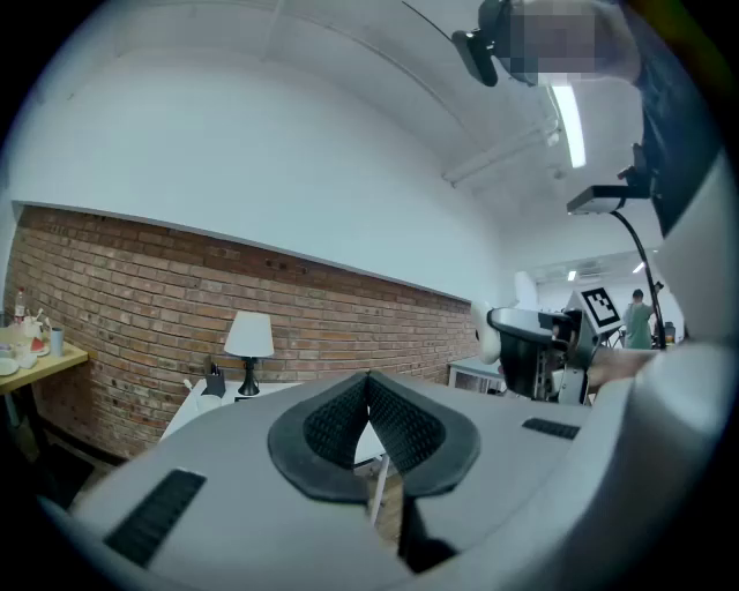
Prompt: what is distance of point (x=512, y=293) to the camera
(in millimeters) No need to be exact. Reply in plain English.
Response: It's 2684mm away.

Prompt: what is distance of point (x=498, y=285) to the camera
(in millimeters) No need to be exact. Reply in plain English.
Response: It's 2542mm away.

Prompt: what is distance of point (x=468, y=358) to the camera
(in millimeters) No need to be exact. Reply in plain English.
Response: It's 1984mm away.

Prompt: what is distance of point (x=371, y=314) to the camera
(in millimeters) No need to be exact. Reply in plain English.
Response: It's 1176mm away.

Prompt: what is distance of point (x=499, y=339) to the camera
(in millimeters) No need to be exact. Reply in plain English.
Response: It's 185mm away.

Prompt: what is distance of point (x=370, y=219) to the camera
(in millimeters) No need to be exact. Reply in plain English.
Response: It's 1052mm away.

